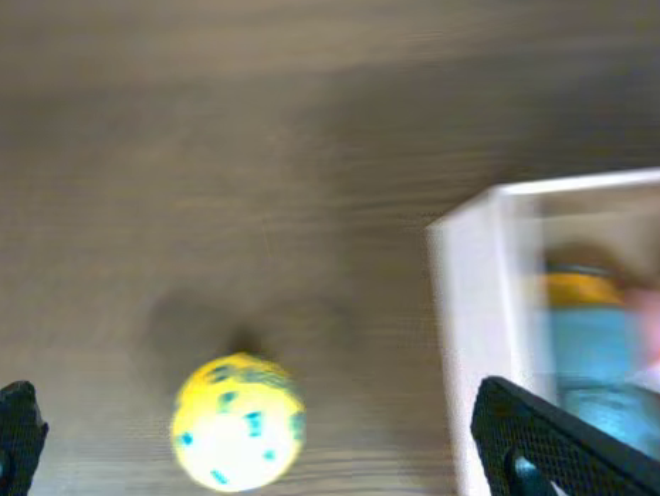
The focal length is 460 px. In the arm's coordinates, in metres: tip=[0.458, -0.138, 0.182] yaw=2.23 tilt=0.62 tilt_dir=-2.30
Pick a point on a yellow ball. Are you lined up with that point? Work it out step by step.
Yellow ball: pixel (237, 427)
Where the gripper would land if it went straight down: (299, 344)
Error right in the image ≈ -0.027 m
Error up in the image ≈ -0.036 m
Image right, in the arm's axes = (cos(yaw), sin(yaw)) = (cos(2.23), sin(2.23)) = (-0.612, 0.790)
Image up, in the arm's axes = (-sin(yaw), cos(yaw)) = (-0.790, -0.612)
Move = error right × image right + error up × image up = -0.027 × (-0.612, 0.790) + (-0.036) × (-0.790, -0.612) = (0.045, 0.001) m
New position = tip + move = (0.458, -0.138) + (0.045, 0.001) = (0.503, -0.137) m
Distance to move = √(0.045² + 0.001²) = 0.045 m
Lined up (within 0.02 m)? 0.045 ≥ 0.02, so no
